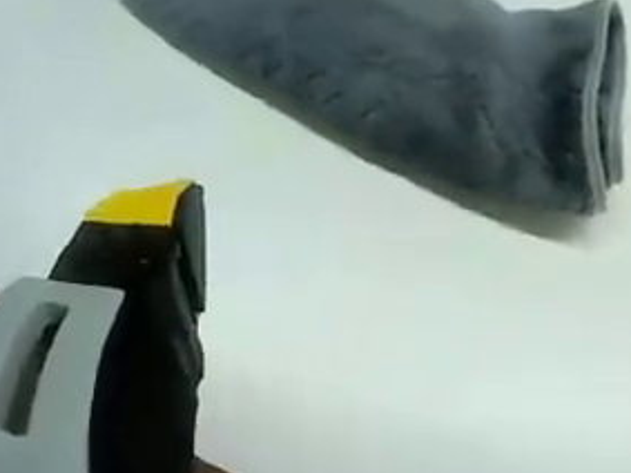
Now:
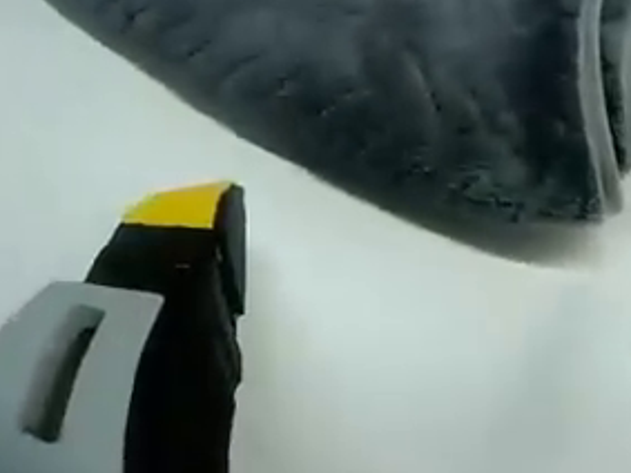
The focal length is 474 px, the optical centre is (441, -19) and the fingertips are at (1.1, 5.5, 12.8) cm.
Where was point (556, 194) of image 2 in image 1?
[568, 197]
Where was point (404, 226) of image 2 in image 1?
[464, 213]
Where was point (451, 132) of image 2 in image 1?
[506, 160]
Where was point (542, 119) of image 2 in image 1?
[559, 152]
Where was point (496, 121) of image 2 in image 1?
[530, 153]
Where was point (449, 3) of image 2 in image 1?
[495, 76]
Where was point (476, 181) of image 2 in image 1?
[521, 190]
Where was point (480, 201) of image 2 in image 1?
[523, 202]
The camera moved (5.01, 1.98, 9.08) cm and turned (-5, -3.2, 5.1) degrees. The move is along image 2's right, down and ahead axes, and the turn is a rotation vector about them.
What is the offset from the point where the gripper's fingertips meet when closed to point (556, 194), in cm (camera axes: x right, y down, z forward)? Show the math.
Same point in image 1: (568, 197)
Lens distortion: too large to triangulate
Depth by eye ≈ 13.0 cm
Right of the camera ≈ 3.5 cm
Down from the camera ≈ 6.5 cm
From the fingertips = (right, down, depth) - fingertips = (3.5, 6.5, 13.0) - (1.1, 5.5, 12.8) = (2.4, 1.0, 0.2) cm
Between the fingers? maybe
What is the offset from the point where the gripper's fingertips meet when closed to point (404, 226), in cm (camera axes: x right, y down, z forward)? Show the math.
Same point in image 1: (464, 213)
Lens distortion: too large to triangulate
Depth by eye ≈ 13.7 cm
Right of the camera ≈ -1.2 cm
Down from the camera ≈ 7.9 cm
From the fingertips = (right, down, depth) - fingertips = (-1.2, 7.9, 13.7) - (1.1, 5.5, 12.8) = (-2.3, 2.4, 0.9) cm
Between the fingers? no
